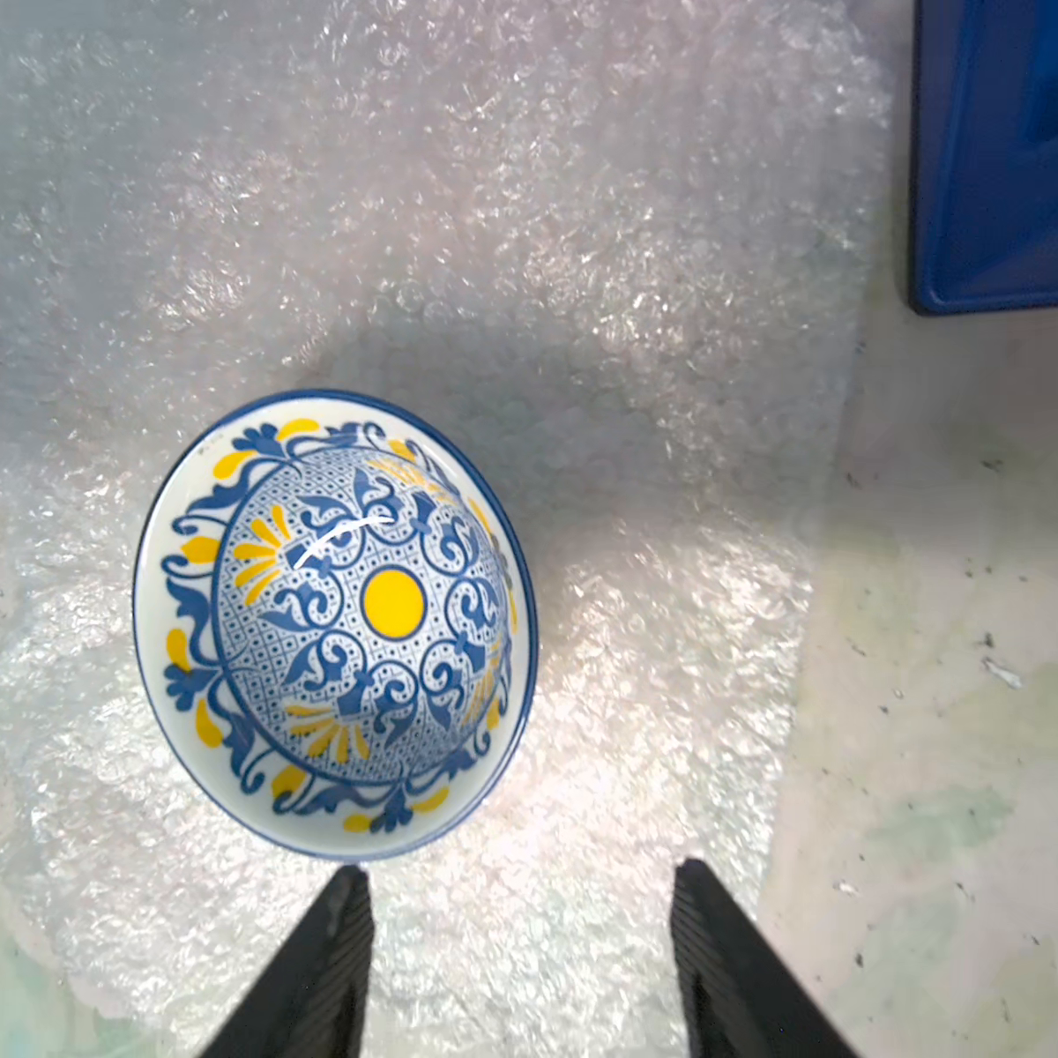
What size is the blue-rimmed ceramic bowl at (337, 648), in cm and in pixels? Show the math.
Actual size ~ 12.1 cm
Edges: (277, 395), (392, 854)
Size in the image = sqrt((392 - 277)**2 + (854 - 395)**2) = 473 px
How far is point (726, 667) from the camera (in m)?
0.19
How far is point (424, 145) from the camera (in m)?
0.20
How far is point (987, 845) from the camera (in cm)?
18.0
